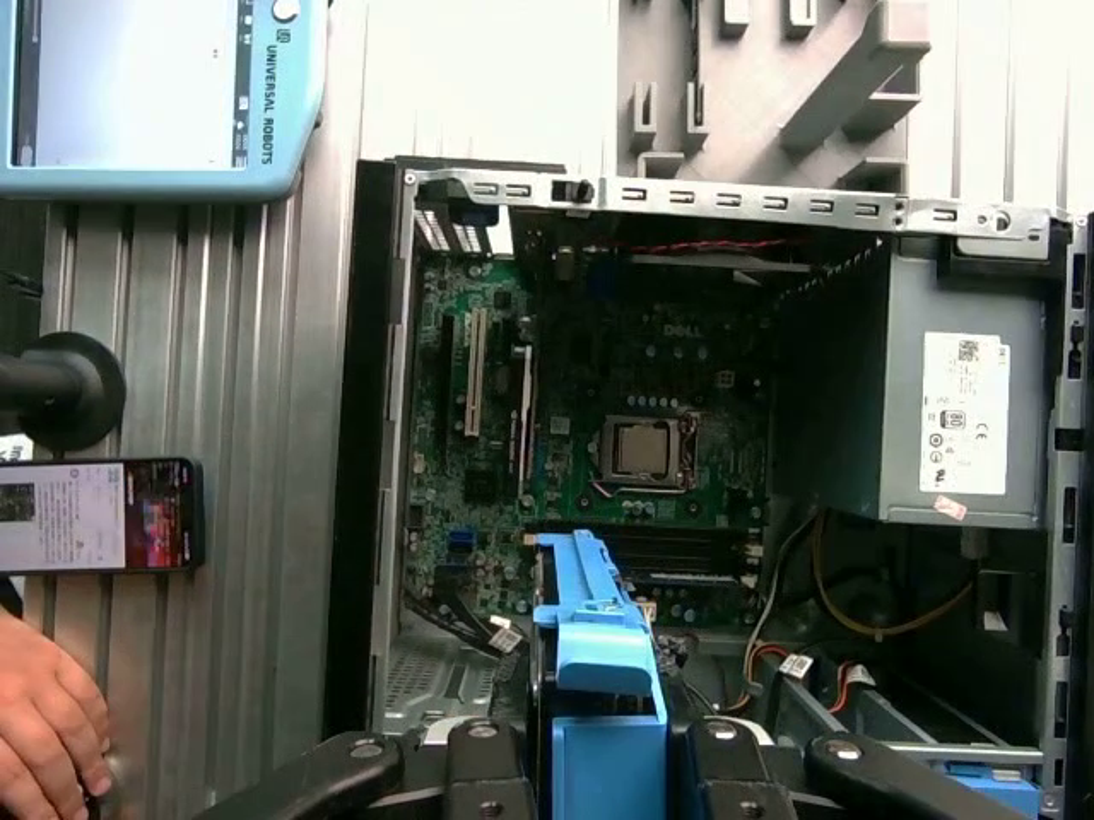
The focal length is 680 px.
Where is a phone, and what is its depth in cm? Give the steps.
Location: (127, 513)
Edges: (100, 462), (102, 572)
Size in the image = √((102 - 100)² + (572 - 462)²) = 110 px
True size ≈ 7.5 cm
Depth = focal length × true size / size in the image = 680 × 7.5 / 110 = 46.4 cm
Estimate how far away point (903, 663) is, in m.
0.447
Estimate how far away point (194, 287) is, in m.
0.477
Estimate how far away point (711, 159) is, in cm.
47.6
